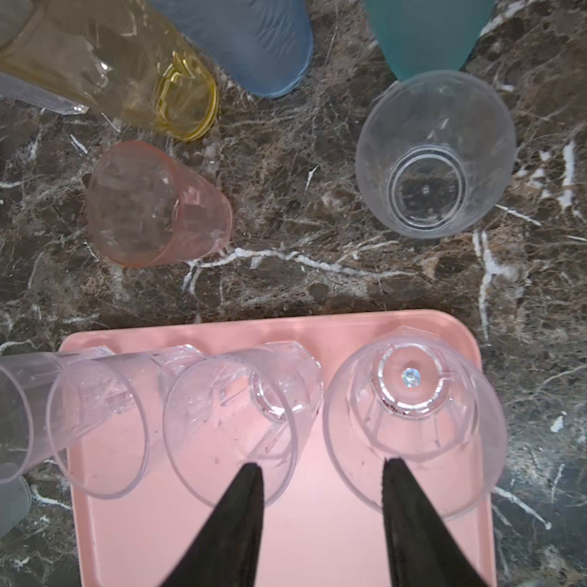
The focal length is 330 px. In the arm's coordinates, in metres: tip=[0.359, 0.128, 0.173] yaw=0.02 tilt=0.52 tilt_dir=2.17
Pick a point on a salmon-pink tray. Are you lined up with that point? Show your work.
Salmon-pink tray: pixel (322, 530)
Going straight down, the gripper lands at: (382, 354)
Gap right in the picture ≈ -0.049 m
Gap up in the picture ≈ -0.139 m
Picture right, in the arm's axes = (cos(yaw), sin(yaw)) = (cos(0.02), sin(0.02)) = (1.000, 0.020)
Picture up, in the arm's axes = (-sin(yaw), cos(yaw)) = (-0.020, 1.000)
Move = gap right × picture right + gap up × picture up = -0.049 × (1.000, 0.020) + (-0.139) × (-0.020, 1.000) = (-0.046, -0.140) m
Target = tip + move = (0.359, 0.128) + (-0.046, -0.140) = (0.313, -0.012) m
Distance to move = √((-0.046)² + (-0.140)²) = 0.147 m
Lined up (within 0.02 m)? 0.147 ≥ 0.02, so no
